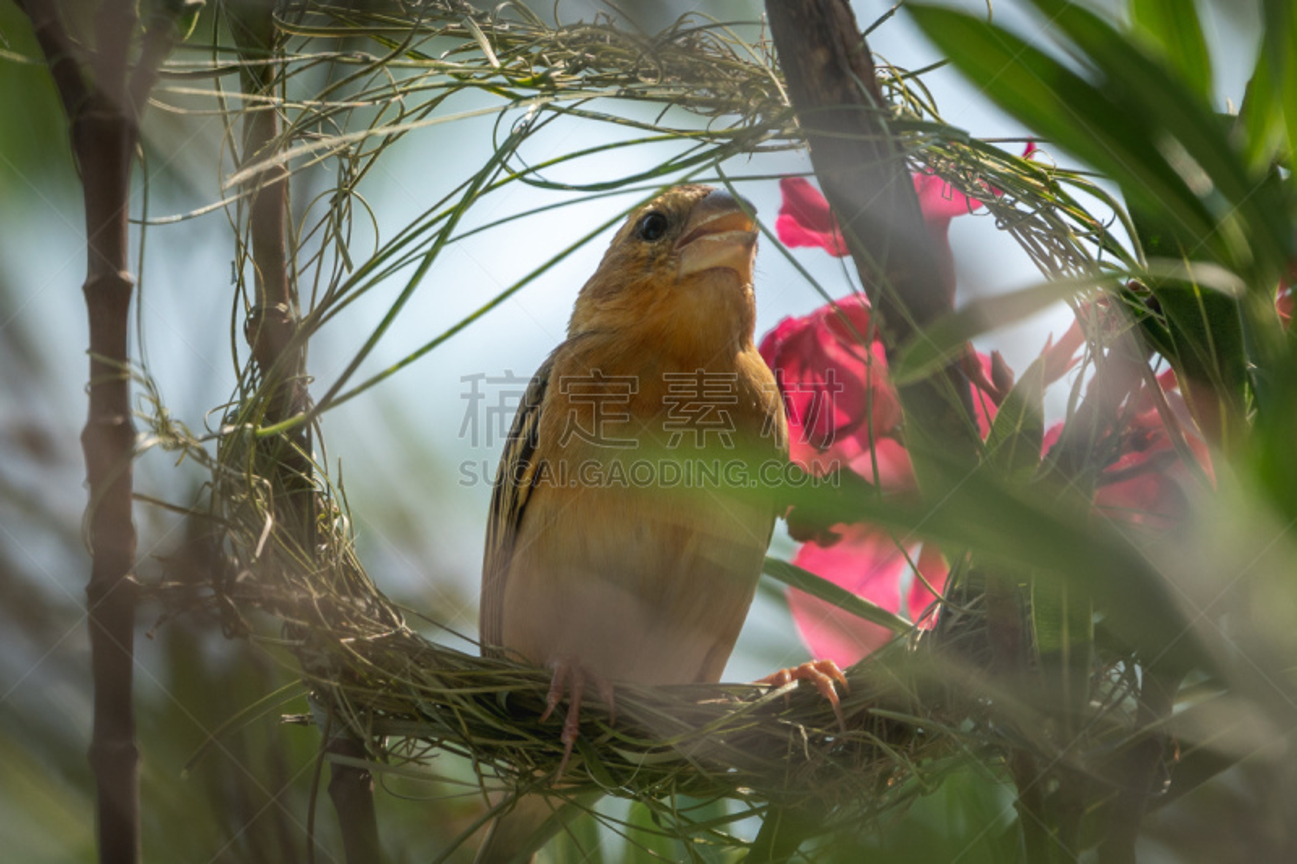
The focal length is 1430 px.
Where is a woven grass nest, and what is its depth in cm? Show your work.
Location: (511, 696)
Opposite edges: (213, 598), (952, 761)
Apparent size = √((952 − 213)² + (761 − 598)²) = 757 px
Real size ≈ 14.5 cm
Depth = focal length × real size / apparent size = 1430 × 14.5 / 757 = 27.4 cm
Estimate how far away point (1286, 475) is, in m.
0.158
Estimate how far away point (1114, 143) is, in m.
0.176
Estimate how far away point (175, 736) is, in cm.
23.0
